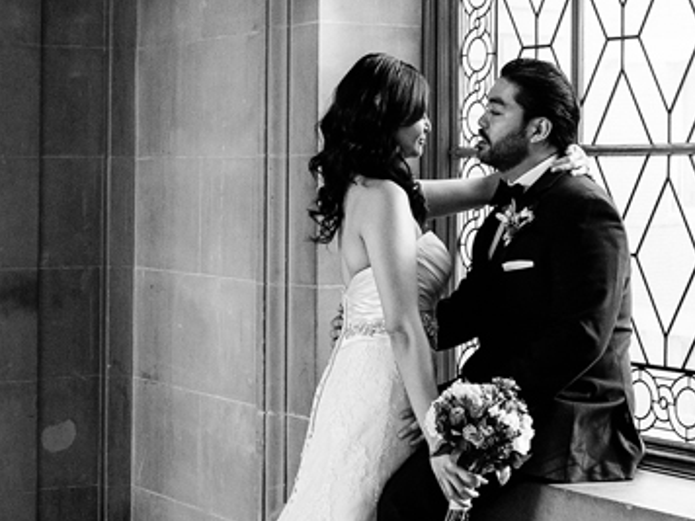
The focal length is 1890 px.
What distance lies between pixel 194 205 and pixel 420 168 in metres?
1.07

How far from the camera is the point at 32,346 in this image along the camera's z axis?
24.9 feet

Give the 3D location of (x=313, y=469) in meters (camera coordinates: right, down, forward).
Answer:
(-0.10, 0.60, 5.42)

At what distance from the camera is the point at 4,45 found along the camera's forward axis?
748 centimetres

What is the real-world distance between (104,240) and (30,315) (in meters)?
0.45

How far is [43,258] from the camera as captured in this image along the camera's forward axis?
762 centimetres

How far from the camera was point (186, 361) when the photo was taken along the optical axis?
7.28 meters

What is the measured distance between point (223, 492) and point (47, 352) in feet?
3.62

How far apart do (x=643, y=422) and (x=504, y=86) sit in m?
1.10

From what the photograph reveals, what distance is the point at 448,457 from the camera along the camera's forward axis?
5.06 meters

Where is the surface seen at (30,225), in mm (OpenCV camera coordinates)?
(-1273, -141, 7562)

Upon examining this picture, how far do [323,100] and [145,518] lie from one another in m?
2.12

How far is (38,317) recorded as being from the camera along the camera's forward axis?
299 inches

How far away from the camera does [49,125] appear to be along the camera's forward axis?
7613mm

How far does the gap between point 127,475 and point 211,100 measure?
166 cm

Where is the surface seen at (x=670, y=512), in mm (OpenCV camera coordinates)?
(814, 636, 4792)

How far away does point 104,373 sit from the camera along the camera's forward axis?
779cm

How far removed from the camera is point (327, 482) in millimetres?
5342
